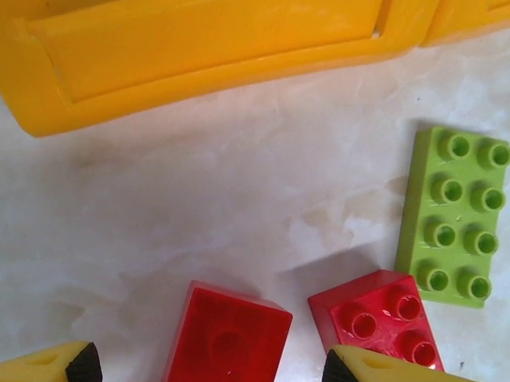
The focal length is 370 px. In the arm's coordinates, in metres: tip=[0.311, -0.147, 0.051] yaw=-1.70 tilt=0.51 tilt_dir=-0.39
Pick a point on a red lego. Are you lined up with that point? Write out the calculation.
Red lego: pixel (231, 333)
Going straight down, the gripper lands at: (201, 338)
Error right in the picture ≈ 0.010 m
Error up in the picture ≈ 0.001 m
Picture right, in the arm's axes = (cos(yaw), sin(yaw)) = (cos(-1.70), sin(-1.70)) = (-0.129, -0.992)
Picture up, in the arm's axes = (-sin(yaw), cos(yaw)) = (0.992, -0.129)
Move = error right · picture right + error up · picture up = 0.010 · (-0.129, -0.992) + 0.001 · (0.992, -0.129) = (0.000, -0.010) m
New position = tip + move = (0.311, -0.147) + (0.000, -0.010) = (0.311, -0.157) m
Distance to move = √(0.000² + (-0.010)²) = 0.010 m
Lined up (within 0.02 m)? 0.010 < 0.02, so yes
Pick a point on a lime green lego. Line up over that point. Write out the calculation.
Lime green lego: pixel (454, 196)
Going straight down, the gripper lands at: (201, 338)
Error right in the picture ≈ 0.093 m
Error up in the picture ≈ 0.046 m
Picture right, in the arm's axes = (cos(yaw), sin(yaw)) = (cos(-1.70), sin(-1.70)) = (-0.129, -0.992)
Picture up, in the arm's axes = (-sin(yaw), cos(yaw)) = (0.992, -0.129)
Move = error right · picture right + error up · picture up = 0.093 · (-0.129, -0.992) + 0.046 · (0.992, -0.129) = (0.034, -0.098) m
New position = tip + move = (0.311, -0.147) + (0.034, -0.098) = (0.345, -0.245) m
Distance to move = √(0.034² + (-0.098)²) = 0.104 m
Already lined up (within 0.02 m)? 0.104 ≥ 0.02, so no
